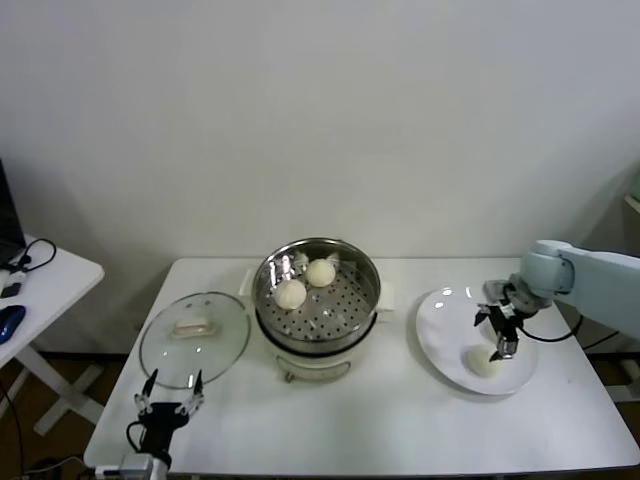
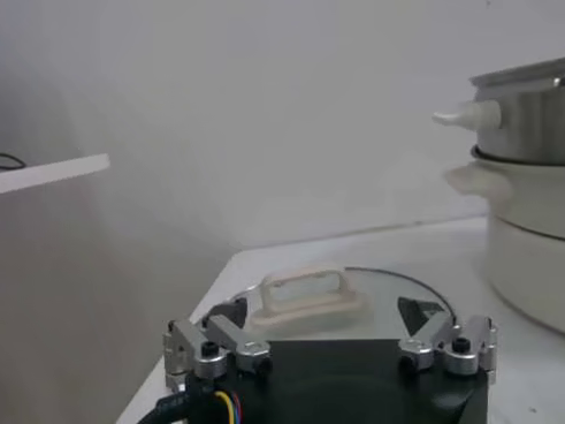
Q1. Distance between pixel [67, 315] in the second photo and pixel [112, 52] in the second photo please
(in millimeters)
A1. It comes to 513 mm.

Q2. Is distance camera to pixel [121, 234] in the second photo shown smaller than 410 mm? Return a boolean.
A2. false

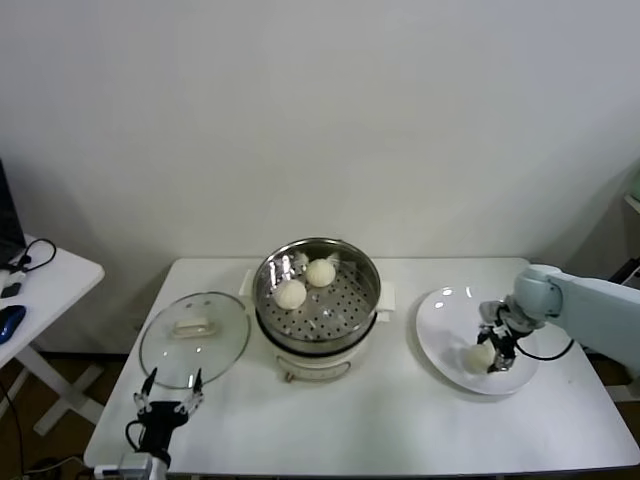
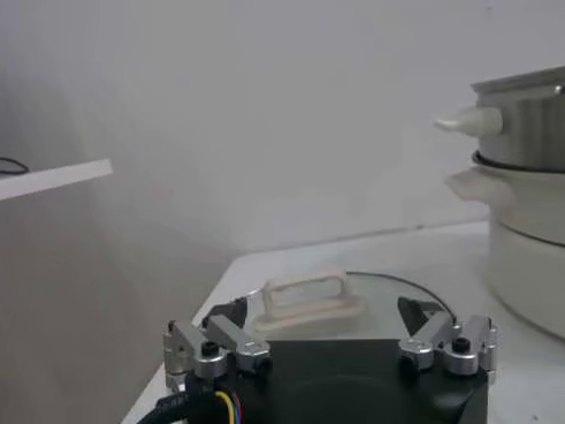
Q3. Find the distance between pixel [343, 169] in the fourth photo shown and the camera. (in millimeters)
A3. Depth: 633 mm.

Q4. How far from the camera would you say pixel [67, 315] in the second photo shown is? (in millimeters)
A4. Estimated at 777 mm.

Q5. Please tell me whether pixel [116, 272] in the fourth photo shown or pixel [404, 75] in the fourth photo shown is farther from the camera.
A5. That's pixel [116, 272] in the fourth photo shown.

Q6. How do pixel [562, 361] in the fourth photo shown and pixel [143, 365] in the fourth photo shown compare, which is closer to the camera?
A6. Pixel [562, 361] in the fourth photo shown is in front.

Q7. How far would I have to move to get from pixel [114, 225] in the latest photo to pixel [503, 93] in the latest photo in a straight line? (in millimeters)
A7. I'd say 651 mm.

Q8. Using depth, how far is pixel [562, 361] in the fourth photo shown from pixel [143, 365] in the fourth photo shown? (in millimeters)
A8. They're about 745 mm apart.

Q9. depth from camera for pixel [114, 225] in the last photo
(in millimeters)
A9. It's roughly 711 mm from the lens.

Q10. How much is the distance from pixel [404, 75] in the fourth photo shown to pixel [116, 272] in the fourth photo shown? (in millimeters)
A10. Just about 623 mm.

